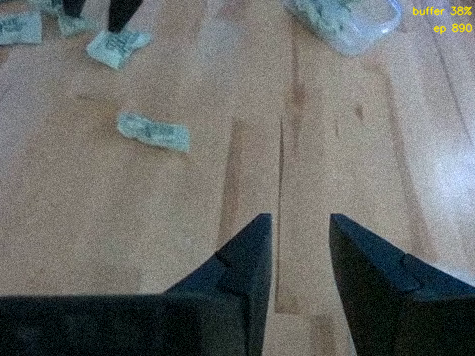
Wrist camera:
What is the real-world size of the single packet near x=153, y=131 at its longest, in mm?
53
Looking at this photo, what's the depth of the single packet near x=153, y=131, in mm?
243
